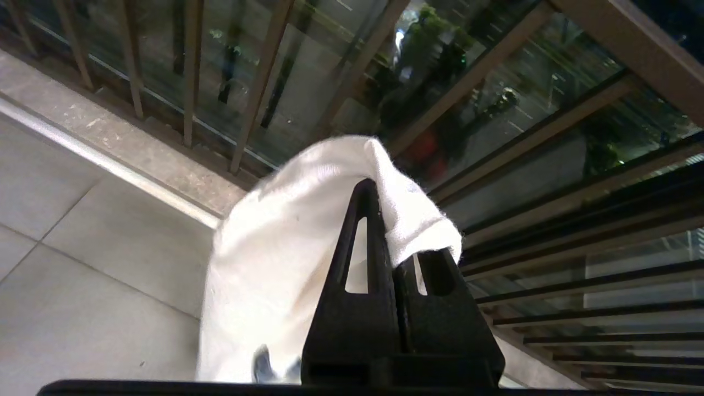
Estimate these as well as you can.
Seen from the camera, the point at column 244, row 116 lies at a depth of 30.7 in.
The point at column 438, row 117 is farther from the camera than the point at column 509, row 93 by 3.3 in.
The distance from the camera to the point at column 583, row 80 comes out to 17.6 in.
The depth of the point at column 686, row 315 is 28.3 in.
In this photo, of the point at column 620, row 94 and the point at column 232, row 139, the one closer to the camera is the point at column 620, row 94.
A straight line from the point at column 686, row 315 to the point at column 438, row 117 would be 26.1 in long.
